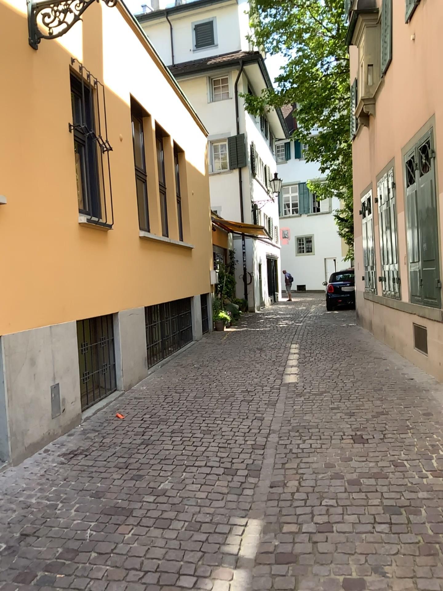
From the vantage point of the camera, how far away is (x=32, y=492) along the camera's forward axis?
3371 mm

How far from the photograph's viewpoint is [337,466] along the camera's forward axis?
3588 millimetres

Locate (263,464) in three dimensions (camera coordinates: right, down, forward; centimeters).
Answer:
(31, 130, 376)

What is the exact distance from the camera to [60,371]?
182 inches

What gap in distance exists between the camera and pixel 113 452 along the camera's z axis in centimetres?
407

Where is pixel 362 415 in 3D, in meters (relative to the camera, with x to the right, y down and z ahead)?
(1.34, 1.16, 4.70)

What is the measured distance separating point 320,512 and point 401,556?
0.57 metres

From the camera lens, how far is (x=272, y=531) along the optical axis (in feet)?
9.16

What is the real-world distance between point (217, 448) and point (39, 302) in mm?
1988

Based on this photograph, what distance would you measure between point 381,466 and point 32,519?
236 cm

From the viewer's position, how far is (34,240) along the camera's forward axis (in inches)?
169

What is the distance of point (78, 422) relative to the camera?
4832mm

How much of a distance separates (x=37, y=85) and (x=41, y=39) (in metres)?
0.44

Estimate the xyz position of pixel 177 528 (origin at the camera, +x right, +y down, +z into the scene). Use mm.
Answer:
(-260, 1364, 2854)

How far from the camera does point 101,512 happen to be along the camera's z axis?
3.06 meters

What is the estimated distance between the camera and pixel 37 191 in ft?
14.3
